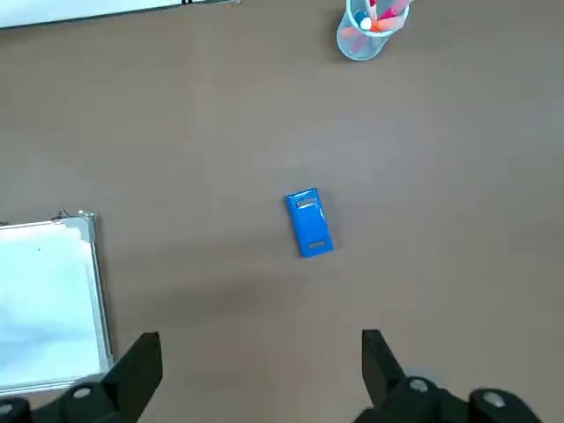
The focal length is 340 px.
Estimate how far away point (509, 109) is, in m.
0.583
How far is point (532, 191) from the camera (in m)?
0.590
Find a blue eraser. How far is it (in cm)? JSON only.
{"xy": [306, 211], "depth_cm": 55.9}
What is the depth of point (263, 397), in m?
0.607
